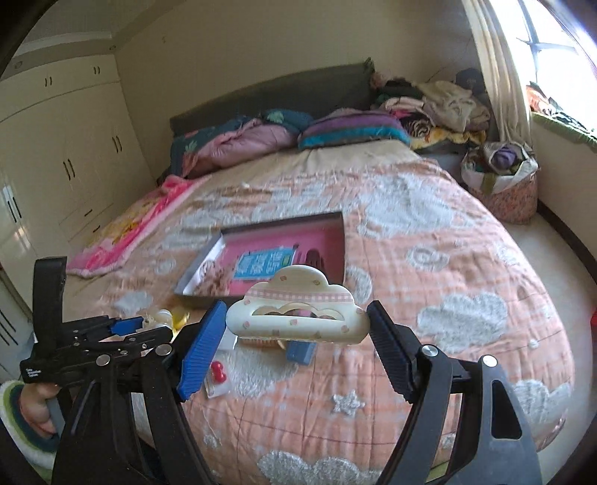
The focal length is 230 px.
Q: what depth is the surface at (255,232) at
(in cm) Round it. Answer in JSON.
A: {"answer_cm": 53}
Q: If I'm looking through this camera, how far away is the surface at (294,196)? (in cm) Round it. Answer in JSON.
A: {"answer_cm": 70}
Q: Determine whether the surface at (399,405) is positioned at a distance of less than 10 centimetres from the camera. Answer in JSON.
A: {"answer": false}
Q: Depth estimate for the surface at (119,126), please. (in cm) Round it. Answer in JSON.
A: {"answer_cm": 194}
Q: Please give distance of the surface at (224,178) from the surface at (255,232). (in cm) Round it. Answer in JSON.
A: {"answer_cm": 84}
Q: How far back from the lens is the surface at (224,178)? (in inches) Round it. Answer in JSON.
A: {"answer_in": 48}
